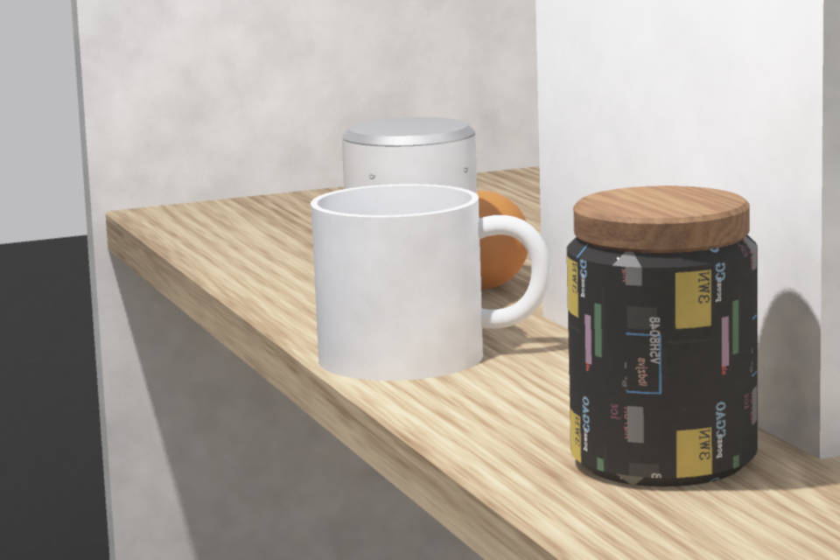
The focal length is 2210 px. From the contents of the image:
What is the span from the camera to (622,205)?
3.110ft

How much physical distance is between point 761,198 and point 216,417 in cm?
73.5

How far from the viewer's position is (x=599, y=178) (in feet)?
3.788

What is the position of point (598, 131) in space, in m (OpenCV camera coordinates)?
(0.093, -0.077, 1.149)

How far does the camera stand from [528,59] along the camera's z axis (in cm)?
168.4

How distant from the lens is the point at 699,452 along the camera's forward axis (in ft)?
3.077

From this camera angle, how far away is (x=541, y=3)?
3.933 ft

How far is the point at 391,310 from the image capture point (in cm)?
111.6

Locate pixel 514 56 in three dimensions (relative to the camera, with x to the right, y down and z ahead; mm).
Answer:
(72, -170, 1679)

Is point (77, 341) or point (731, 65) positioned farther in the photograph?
point (77, 341)

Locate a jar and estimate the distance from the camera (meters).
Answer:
(662, 335), 0.925 meters

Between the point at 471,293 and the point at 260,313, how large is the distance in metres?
0.181

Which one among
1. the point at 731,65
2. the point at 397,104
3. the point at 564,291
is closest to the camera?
the point at 731,65

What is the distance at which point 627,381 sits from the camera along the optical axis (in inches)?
36.76

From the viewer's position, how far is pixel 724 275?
92.5cm

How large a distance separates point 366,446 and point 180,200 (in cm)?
56.2

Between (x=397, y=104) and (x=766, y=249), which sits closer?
(x=766, y=249)

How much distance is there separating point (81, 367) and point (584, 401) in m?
3.464
